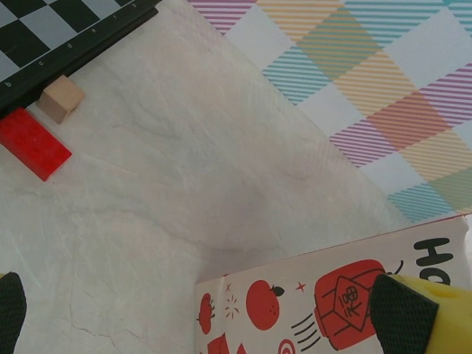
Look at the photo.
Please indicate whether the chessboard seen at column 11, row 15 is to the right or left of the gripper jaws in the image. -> left
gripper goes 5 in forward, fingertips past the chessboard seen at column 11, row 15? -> nope
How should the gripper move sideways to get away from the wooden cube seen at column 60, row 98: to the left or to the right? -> right
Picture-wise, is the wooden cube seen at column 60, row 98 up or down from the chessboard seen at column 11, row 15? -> down
